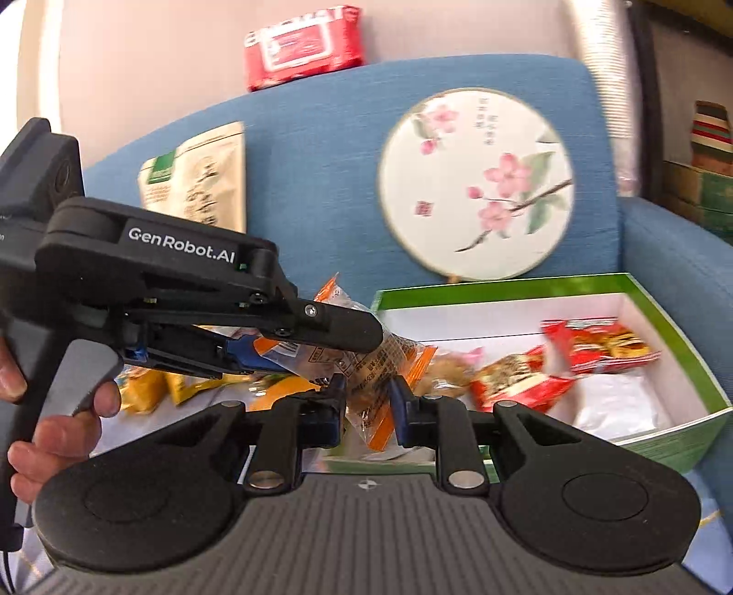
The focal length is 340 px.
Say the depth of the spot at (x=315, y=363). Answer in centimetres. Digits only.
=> 15.1
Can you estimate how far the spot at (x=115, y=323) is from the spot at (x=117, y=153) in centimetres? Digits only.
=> 58.5
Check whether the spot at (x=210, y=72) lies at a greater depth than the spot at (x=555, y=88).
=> Yes
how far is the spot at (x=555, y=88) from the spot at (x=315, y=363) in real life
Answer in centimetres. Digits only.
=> 39.8
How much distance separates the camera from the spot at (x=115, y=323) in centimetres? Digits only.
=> 9.9
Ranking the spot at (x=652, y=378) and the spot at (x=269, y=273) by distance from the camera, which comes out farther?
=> spot at (x=652, y=378)
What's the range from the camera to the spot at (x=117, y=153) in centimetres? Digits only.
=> 45.7
